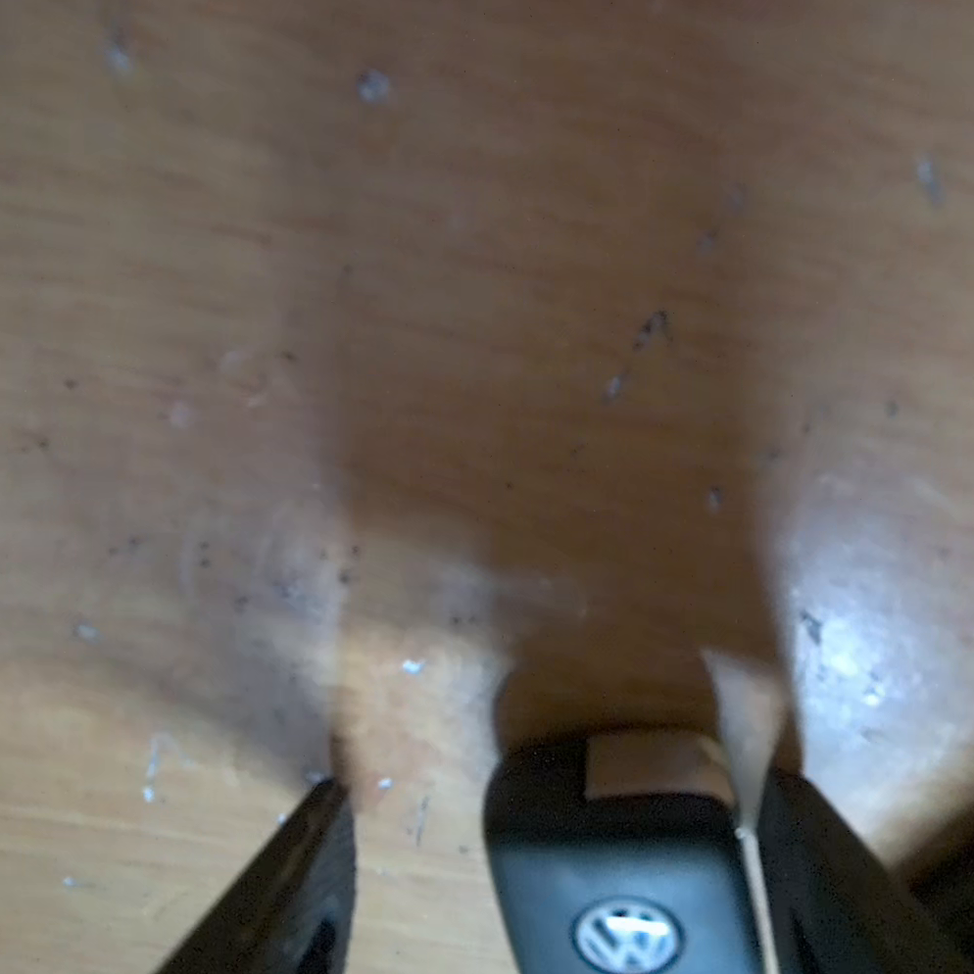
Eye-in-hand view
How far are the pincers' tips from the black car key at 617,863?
0.022 m
